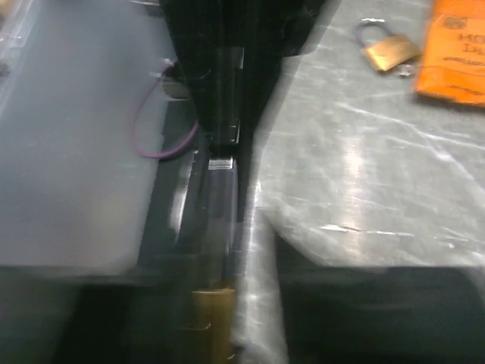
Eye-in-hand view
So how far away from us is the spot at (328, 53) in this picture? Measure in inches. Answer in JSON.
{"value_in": 19.7}
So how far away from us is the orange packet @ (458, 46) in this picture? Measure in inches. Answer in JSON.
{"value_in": 17.2}
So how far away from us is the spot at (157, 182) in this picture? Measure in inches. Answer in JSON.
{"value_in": 18.2}
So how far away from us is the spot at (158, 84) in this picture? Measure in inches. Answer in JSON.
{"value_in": 21.0}
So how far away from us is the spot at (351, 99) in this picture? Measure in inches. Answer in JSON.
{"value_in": 18.2}
